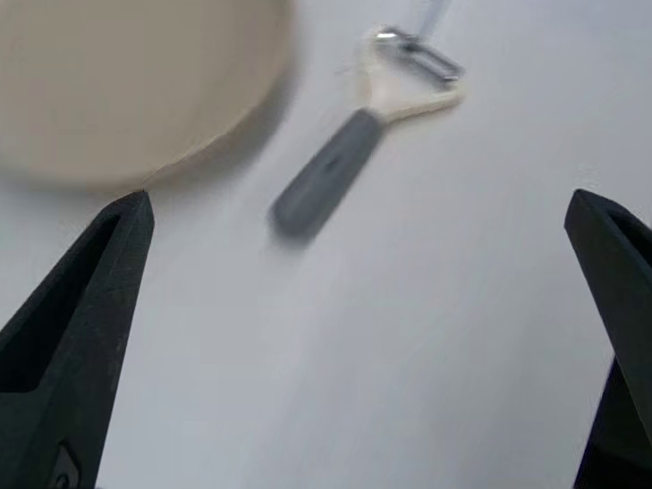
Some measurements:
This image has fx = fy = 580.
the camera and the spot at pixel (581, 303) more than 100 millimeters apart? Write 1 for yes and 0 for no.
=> 1
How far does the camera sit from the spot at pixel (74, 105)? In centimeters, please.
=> about 33.2 centimeters
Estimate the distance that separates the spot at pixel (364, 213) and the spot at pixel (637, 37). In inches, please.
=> about 8.2 inches
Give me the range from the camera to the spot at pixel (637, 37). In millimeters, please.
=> about 353 millimeters
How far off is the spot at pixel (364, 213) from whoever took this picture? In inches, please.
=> about 12.6 inches
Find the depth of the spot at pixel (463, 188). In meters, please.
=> about 0.323 meters
